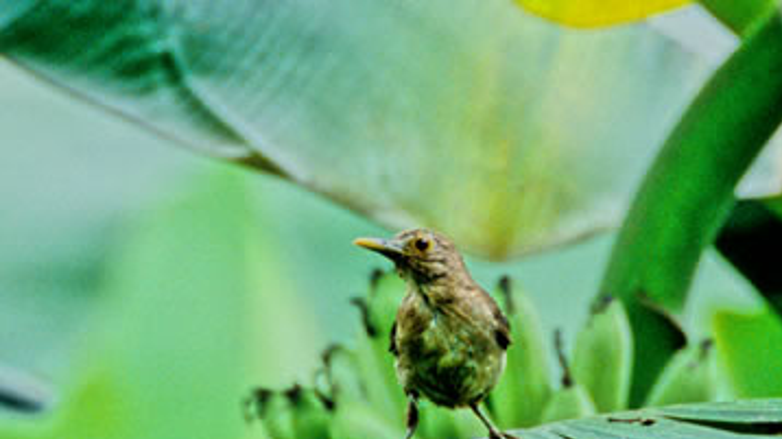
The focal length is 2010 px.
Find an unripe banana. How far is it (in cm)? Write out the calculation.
Pixel: (520, 363)
Edge pixels: (514, 282), (523, 426)
Size in the image = √((523 − 514)² + (426 − 282)²) = 144 px
Actual size ≈ 11.2 cm
Depth = focal length × actual size / size in the image = 2010 × 11.2 / 144 = 156.3 cm
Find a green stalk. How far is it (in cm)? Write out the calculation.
Pixel: (697, 191)
Edge pixels: (632, 405), (780, 16)
Size in the image = √((780 − 632)² + (405 − 16)²) = 416 px
Actual size ≈ 32.6 cm
Depth = focal length × actual size / size in the image = 2010 × 32.6 / 416 = 157.5 cm
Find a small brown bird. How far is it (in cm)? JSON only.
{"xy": [442, 328], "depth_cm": 128.0}
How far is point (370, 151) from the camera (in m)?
1.967
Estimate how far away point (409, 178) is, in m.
2.002
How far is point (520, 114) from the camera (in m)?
2.098
